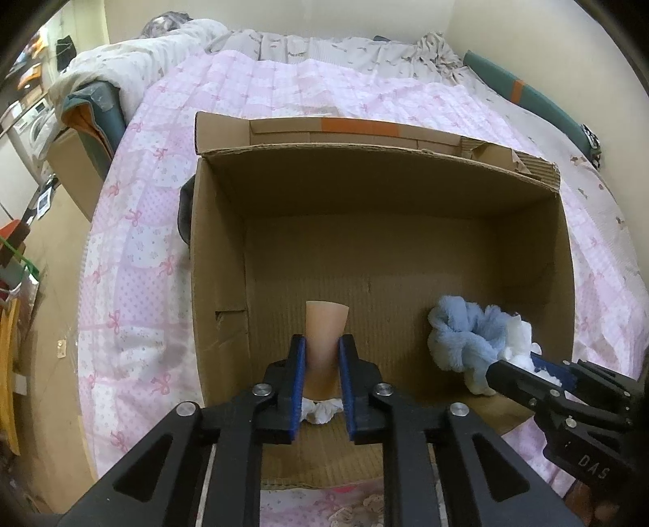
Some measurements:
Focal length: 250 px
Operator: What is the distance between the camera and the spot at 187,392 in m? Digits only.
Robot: 0.178
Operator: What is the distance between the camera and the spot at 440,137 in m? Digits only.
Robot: 0.270
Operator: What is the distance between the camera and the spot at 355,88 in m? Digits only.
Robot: 0.470
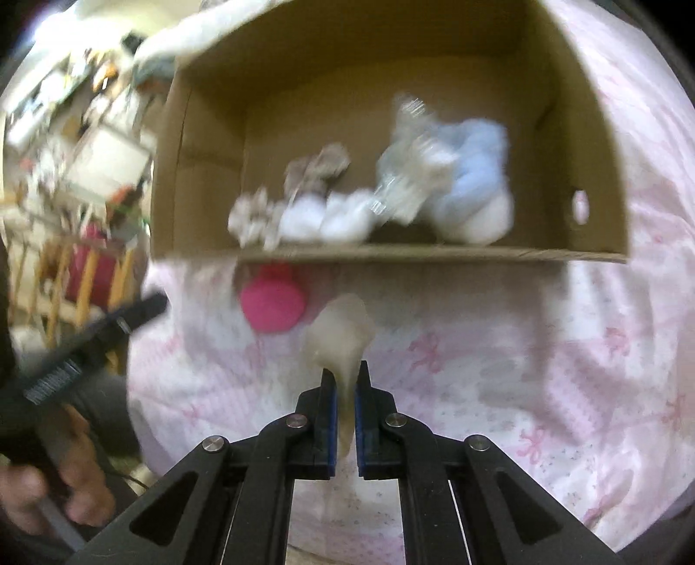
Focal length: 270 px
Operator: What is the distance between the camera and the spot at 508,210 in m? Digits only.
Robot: 0.120
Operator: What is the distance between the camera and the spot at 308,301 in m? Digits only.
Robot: 0.189
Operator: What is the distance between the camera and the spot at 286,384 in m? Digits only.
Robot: 0.186
